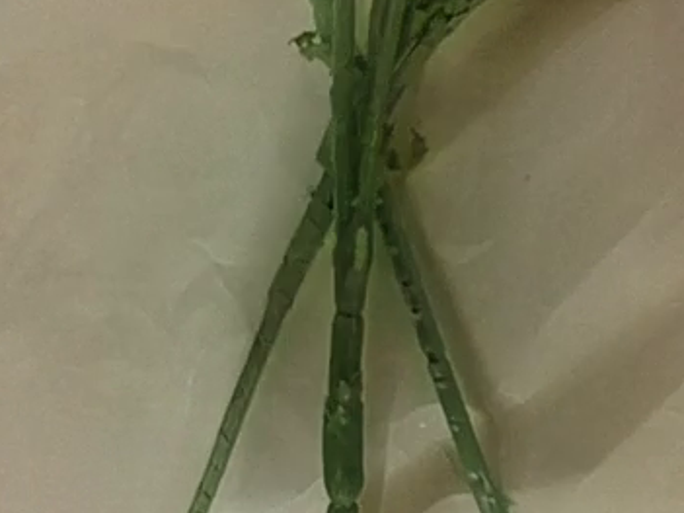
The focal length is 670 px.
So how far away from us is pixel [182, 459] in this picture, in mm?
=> 158 millimetres.
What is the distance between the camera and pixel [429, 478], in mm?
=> 139 millimetres.
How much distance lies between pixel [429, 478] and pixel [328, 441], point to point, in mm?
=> 24 millimetres.
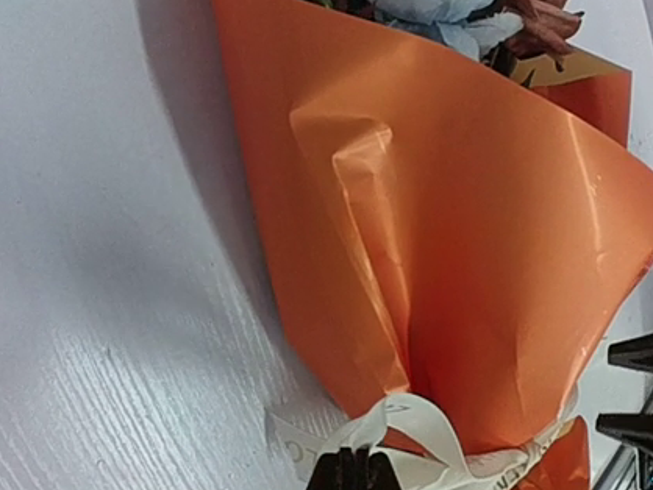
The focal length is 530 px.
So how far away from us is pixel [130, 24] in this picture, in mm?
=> 170 millimetres.
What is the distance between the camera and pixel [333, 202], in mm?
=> 149 millimetres.
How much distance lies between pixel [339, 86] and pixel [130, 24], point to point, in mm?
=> 90 millimetres.
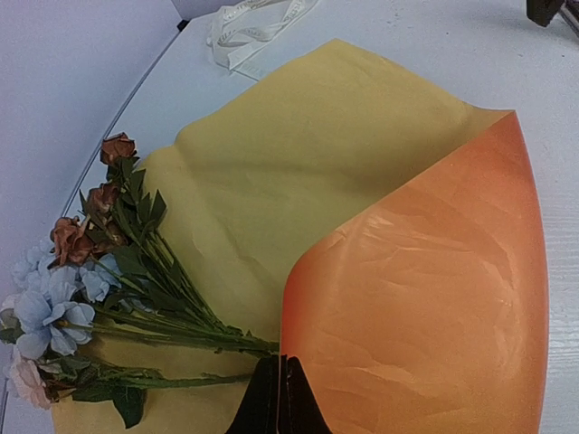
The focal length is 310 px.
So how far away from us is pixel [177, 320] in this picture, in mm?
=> 211 millimetres.
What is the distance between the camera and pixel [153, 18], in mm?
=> 523 millimetres.
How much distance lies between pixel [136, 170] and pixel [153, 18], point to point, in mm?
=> 414 millimetres.
